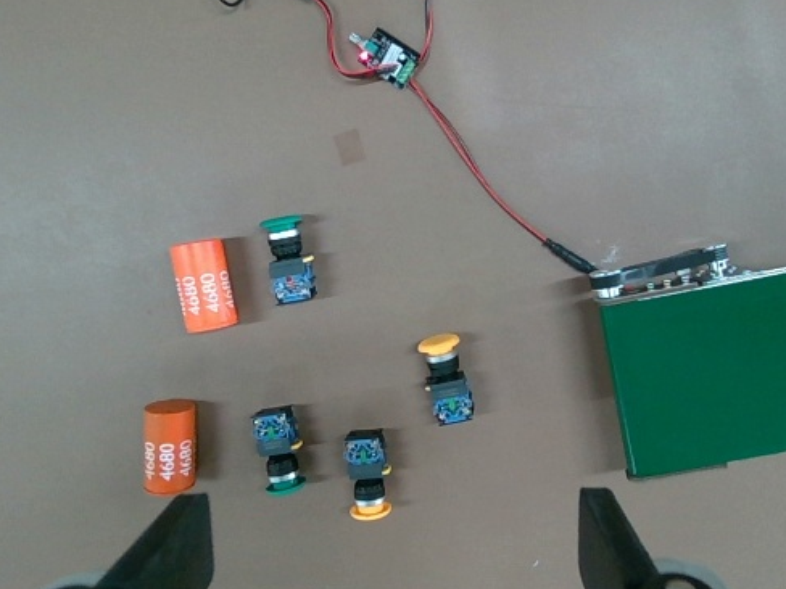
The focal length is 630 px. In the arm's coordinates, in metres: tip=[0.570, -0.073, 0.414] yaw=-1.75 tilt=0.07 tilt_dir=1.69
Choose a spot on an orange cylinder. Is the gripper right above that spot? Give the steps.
Orange cylinder: at (198, 261)
Spot straight below the gripper: (457, 286)
Error right in the image ≈ -0.228 m
Error up in the image ≈ 0.030 m
Image right, in the arm's axes = (cos(yaw), sin(yaw)) = (cos(-1.75), sin(-1.75)) = (-0.178, -0.984)
Image up, in the arm's axes = (-sin(yaw), cos(yaw)) = (0.984, -0.178)
Move = error right × image right + error up × image up = -0.228 × (-0.178, -0.984) + 0.030 × (0.984, -0.178) = (0.070, 0.219) m
Goal = tip + move = (0.570, -0.073) + (0.070, 0.219) = (0.640, 0.146) m
Length of the move = √(0.070² + 0.219²) = 0.230 m
Lined up (within 0.02 m)? 0.230 ≥ 0.02, so no
